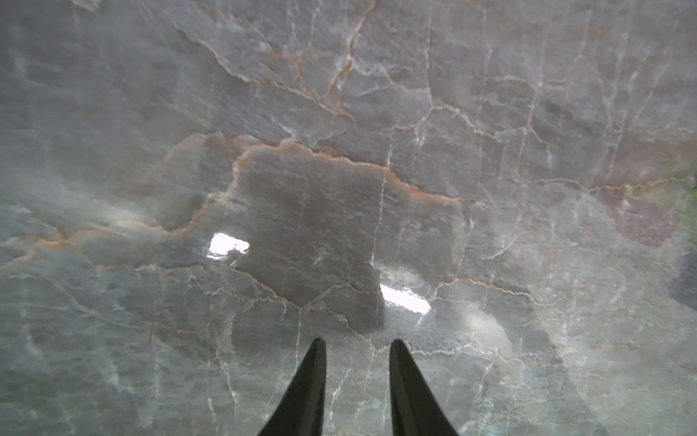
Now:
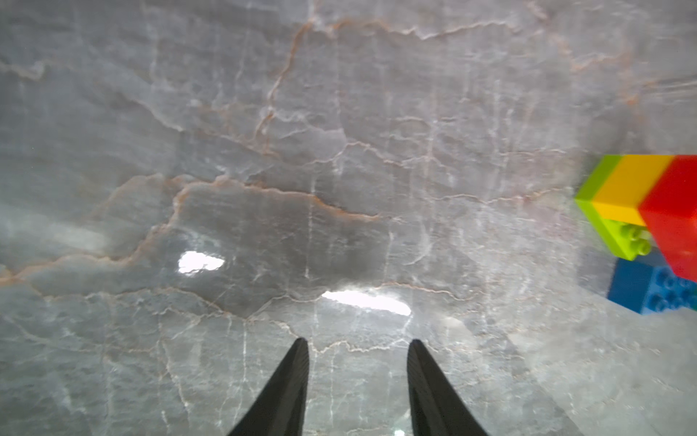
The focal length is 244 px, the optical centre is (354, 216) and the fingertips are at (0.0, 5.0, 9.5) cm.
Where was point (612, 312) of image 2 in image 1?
out of view
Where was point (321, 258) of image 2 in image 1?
[390, 244]
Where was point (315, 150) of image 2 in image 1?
[396, 113]
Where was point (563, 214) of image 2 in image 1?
[678, 211]
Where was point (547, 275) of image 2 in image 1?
[647, 283]
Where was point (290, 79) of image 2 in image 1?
[374, 21]
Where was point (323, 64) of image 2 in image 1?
[414, 4]
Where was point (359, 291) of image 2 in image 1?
[428, 285]
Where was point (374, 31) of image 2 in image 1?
out of view
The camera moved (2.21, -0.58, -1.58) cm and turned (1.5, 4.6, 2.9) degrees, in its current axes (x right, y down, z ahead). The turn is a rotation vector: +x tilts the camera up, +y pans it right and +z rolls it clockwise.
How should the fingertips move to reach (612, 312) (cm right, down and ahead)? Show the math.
In image 1: out of view, so can't triangulate
Depth ≈ 18.1 cm
Right of the camera ≈ 19.3 cm
Down from the camera ≈ 6.7 cm
Offset = (right, down, depth) - fingertips = (19.3, 6.7, 18.1) - (0.0, 5.0, 9.5) = (19.3, 1.7, 8.6) cm
If I closed now, would that point be between the fingertips? no
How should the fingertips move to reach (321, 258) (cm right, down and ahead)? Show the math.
In image 1: (390, 244)
Lens distortion: small
Without the rotation = (390, 244) rotated by (-1.5, -4.6, -2.9) degrees = (372, 249)
Parallax in x = 372 - 321 = 51 px
Pixels from centre = 372 - 354 = 18 px
Depth = (focal length * move right - pixels from centre * move ahead) / parallax = (244 * 2.21 - 18 * (-1.58)) / 51 = (539.24 - (-28.44)) / 51 = 567.68 / 51 = 11.1 cm
Right of the camera = (x - centre x) * depth / focal length = (321 - 354) * 11.1 / 244 = -1.5 cm
Down from the camera = (y - centre y) * depth / focal length = (258 - 216) * 11.1 / 244 = 1.9 cm
Offset = (right, down, depth) - fingertips = (-1.5, 1.9, 11.1) - (0.0, 5.0, 9.5) = (-1.5, -3.1, 1.6) cm
If I closed now, would that point be between the fingertips? no
